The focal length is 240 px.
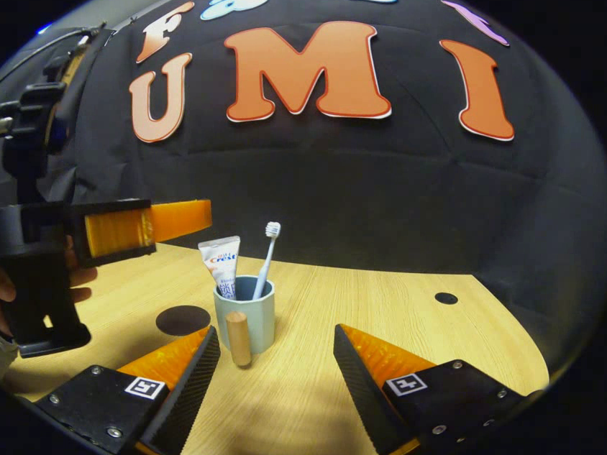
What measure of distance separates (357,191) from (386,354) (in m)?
0.432

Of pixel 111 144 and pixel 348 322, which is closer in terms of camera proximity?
pixel 348 322

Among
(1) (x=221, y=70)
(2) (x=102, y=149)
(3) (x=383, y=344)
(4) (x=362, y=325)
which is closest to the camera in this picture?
(3) (x=383, y=344)

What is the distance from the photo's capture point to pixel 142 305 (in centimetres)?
33.6

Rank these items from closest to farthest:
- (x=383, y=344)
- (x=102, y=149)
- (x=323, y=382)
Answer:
(x=383, y=344) → (x=323, y=382) → (x=102, y=149)

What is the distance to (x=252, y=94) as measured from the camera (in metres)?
0.450

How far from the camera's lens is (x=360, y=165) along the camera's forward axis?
467mm

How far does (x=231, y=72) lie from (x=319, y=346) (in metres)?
0.680

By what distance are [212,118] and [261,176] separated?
0.737 ft

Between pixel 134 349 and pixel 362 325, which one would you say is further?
pixel 362 325

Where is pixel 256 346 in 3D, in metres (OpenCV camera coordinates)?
(-0.056, 0.176, 0.258)

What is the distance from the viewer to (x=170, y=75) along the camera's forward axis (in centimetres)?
45.8

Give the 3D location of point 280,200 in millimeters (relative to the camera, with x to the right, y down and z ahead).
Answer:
(-54, -73, 552)

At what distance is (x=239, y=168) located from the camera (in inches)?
21.38

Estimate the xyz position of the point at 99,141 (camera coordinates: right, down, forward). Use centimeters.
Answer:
(-77.6, -39.6, 57.0)

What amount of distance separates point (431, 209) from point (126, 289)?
2.328ft

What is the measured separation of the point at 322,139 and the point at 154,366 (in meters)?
0.500

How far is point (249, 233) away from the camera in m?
0.611

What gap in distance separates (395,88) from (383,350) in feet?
1.658

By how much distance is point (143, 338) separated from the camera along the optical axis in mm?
247

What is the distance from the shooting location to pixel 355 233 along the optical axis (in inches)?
21.09

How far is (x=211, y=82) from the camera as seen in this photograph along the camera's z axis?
45.4cm

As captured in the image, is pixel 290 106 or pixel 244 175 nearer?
pixel 290 106
